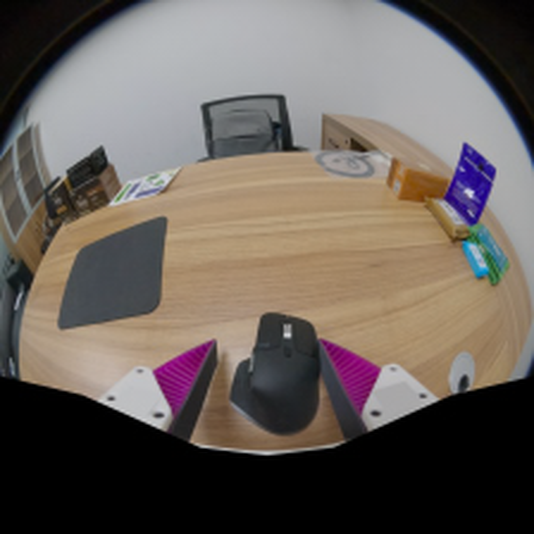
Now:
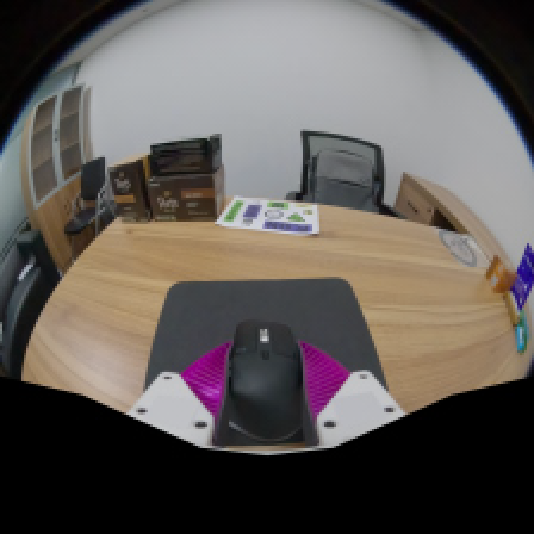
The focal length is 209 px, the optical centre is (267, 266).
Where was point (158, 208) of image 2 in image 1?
[79, 208]
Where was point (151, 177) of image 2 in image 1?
[71, 190]
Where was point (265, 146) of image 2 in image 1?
[190, 124]
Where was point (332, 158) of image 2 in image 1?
[226, 120]
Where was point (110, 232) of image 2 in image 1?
[59, 234]
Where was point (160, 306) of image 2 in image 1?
[72, 264]
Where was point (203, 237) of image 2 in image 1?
[100, 217]
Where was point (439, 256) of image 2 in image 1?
[299, 174]
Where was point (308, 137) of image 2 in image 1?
[208, 107]
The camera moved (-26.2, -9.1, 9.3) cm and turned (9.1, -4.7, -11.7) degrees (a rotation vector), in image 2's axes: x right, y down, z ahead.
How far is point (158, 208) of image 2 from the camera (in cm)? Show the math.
In image 1: (79, 208)
Lens distortion: too large to triangulate
Estimated depth ≈ 38.9 cm
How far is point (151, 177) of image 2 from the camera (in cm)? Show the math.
In image 1: (71, 190)
Lens distortion: too large to triangulate
Estimated depth ≈ 35.6 cm
